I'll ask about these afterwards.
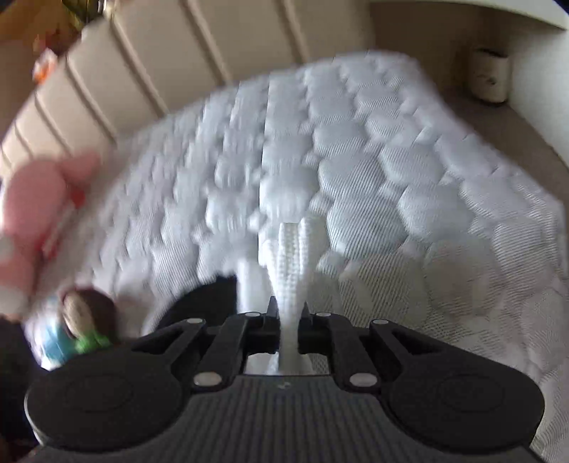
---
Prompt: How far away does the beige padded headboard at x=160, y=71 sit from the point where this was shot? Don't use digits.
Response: forty-seven centimetres

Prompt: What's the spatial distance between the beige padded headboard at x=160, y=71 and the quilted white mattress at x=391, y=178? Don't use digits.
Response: fifty-six centimetres

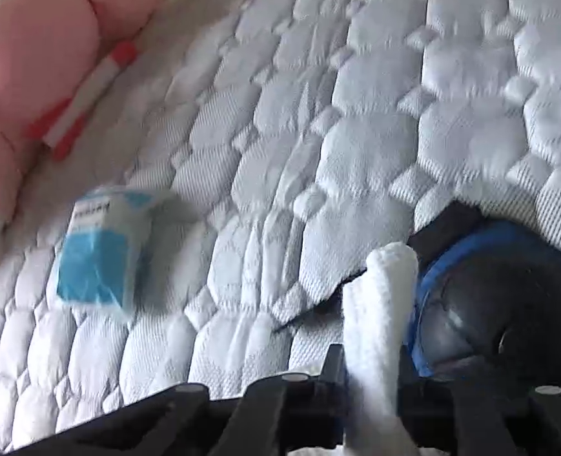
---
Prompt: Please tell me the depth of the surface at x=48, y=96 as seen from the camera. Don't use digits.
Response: fifty-three centimetres

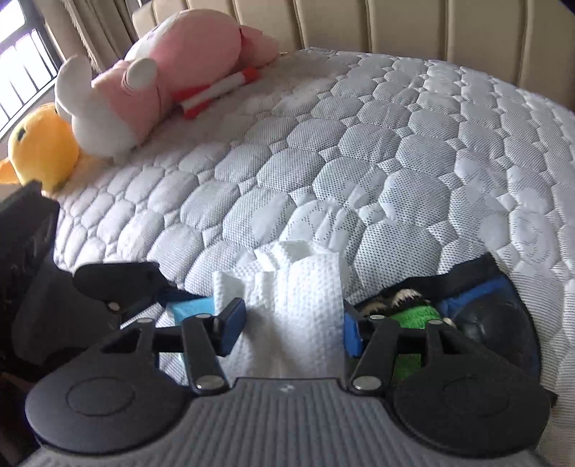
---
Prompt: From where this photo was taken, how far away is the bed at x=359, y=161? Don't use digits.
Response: twenty-eight centimetres

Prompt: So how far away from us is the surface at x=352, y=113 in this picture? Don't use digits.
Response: thirty-three centimetres

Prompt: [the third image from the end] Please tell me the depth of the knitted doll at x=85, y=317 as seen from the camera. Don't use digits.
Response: twenty-three centimetres

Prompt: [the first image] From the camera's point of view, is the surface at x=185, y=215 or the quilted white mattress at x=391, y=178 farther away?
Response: the surface at x=185, y=215

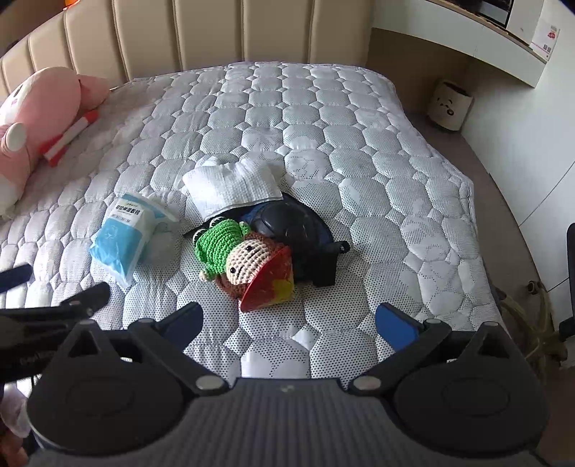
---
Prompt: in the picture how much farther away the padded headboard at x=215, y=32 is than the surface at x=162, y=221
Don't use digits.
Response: twenty-three centimetres

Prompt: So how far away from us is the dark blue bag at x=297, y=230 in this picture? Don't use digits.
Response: thirty centimetres

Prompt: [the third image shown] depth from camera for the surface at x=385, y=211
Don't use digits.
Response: twenty-four centimetres

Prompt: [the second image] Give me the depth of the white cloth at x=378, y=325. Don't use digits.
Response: eleven centimetres

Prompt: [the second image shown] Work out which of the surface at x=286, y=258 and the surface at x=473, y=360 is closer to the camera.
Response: the surface at x=473, y=360

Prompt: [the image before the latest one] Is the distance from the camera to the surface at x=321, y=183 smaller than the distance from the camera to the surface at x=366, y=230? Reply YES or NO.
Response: NO

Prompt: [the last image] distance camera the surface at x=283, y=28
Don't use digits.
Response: fifty-four centimetres

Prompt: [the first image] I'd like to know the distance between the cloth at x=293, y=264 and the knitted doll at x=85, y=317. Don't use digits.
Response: twenty-six centimetres

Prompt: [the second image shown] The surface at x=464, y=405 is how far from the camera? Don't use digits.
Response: eight centimetres

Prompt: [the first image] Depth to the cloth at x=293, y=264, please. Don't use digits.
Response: twelve centimetres

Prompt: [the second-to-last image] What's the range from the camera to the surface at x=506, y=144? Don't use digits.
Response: twenty-five centimetres

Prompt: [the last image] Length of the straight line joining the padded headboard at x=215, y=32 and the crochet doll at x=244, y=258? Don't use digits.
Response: sixty-seven centimetres

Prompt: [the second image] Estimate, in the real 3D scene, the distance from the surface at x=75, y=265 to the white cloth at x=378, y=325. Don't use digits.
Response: twenty-nine centimetres

